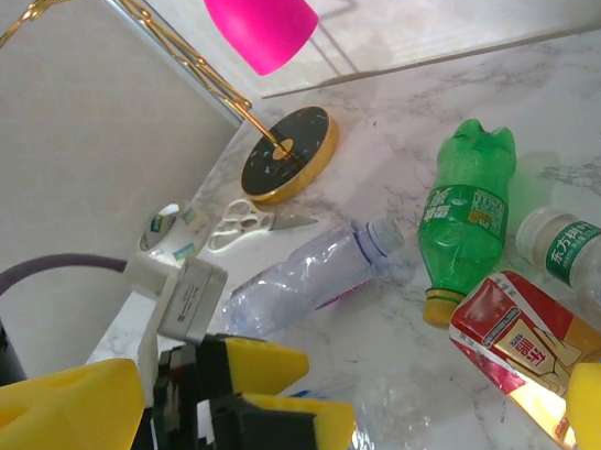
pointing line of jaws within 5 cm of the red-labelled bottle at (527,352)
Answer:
Nope.
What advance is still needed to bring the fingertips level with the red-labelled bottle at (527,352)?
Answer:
~103 mm.
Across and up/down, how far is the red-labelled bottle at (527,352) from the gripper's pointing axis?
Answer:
88 mm to the right and 83 mm down.
